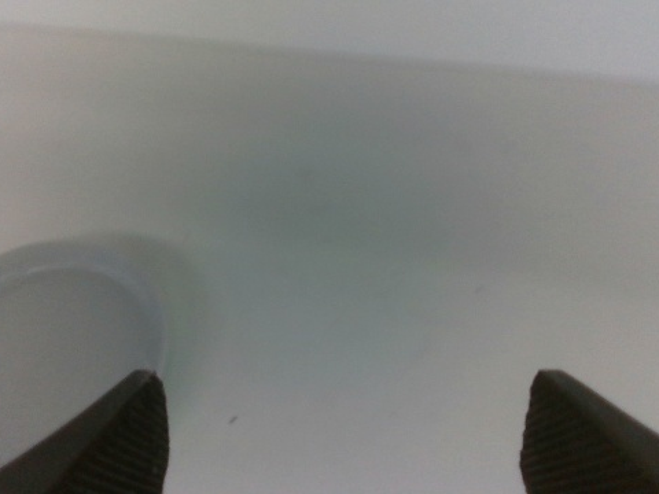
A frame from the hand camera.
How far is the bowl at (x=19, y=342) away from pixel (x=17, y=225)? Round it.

12 cm

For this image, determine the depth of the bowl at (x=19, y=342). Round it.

44 cm

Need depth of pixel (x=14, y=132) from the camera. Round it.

58 cm

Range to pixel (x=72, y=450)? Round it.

8 cm

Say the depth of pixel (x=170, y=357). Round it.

43 cm

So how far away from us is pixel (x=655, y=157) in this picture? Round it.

51 cm

